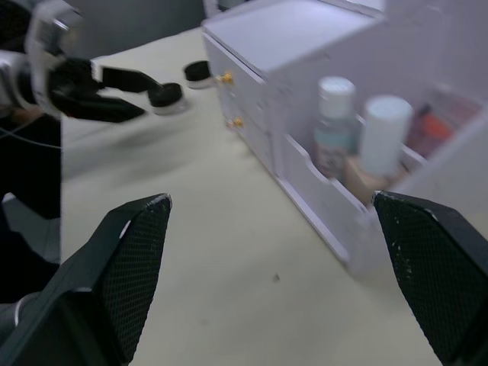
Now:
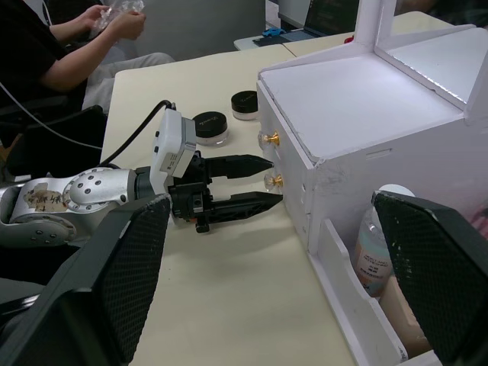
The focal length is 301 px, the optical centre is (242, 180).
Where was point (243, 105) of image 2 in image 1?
[196, 74]
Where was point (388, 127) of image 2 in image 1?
[322, 39]
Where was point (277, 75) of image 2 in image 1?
[220, 24]
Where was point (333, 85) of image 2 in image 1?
[271, 23]
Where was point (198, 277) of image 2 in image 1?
[179, 218]
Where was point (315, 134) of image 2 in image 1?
[260, 56]
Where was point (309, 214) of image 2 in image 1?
[269, 134]
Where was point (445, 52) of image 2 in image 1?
out of view
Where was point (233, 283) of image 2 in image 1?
[213, 216]
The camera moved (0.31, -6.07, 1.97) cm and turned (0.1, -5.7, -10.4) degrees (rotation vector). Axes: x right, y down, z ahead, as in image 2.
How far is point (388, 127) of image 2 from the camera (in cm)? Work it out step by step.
Same point in image 1: (322, 39)
Lens distortion: small
Corrected for the turn = (322, 39) rotated by (-0.1, 5.7, 10.4) degrees = (380, 55)
Shift in y = 55 - 127 = -72 px
Pixels from centre = 55 - 180 = -125 px
Depth = (focal length * move down - pixels from centre * move ahead) / shift = (301 * (-6.07) - (-125) * 1.97) / (-72) = (-1827.07 - (-246.25)) / (-72) = -1580.82 / (-72) = 22.0 cm
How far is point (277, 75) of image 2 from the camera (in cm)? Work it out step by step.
Same point in image 1: (220, 24)
Lens distortion: small
Corrected for the turn = (220, 24) rotated by (-0.1, 5.7, 10.4) degrees = (278, 26)
Shift in y = 26 - 75 = -49 px
Pixels from centre = 26 - 180 = -154 px
Depth = (focal length * move down - pixels from centre * move ahead) / shift = (301 * (-6.07) - (-154) * 1.97) / (-49) = (-1827.07 - (-303.38)) / (-49) = -1523.69 / (-49) = 31.1 cm
